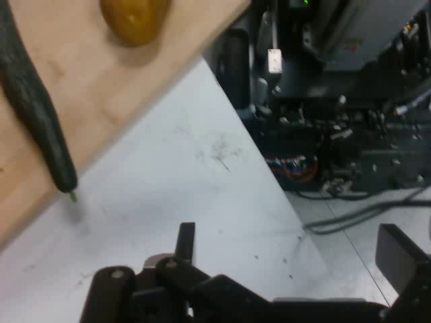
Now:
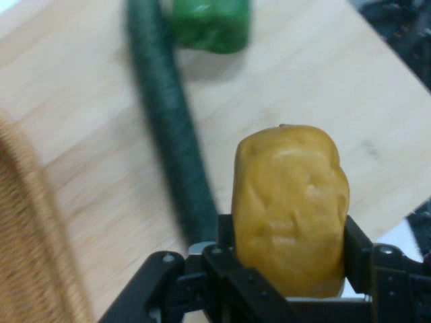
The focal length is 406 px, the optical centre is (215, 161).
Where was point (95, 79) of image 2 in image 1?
out of view
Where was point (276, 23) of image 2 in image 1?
out of view
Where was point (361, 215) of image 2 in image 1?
[162, 58]
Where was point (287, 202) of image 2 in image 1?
out of view
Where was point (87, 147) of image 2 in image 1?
out of view
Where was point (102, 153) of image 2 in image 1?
out of view
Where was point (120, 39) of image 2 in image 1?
out of view
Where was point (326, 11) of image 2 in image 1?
out of view
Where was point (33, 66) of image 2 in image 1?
out of view
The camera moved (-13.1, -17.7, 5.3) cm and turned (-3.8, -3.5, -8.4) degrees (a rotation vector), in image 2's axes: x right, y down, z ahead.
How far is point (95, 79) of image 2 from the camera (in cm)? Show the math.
Match in image 1: out of view, so can't triangulate
Depth ≈ 35.8 cm
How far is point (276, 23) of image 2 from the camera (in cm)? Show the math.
Match in image 1: out of view, so can't triangulate
Depth ≈ 36.2 cm
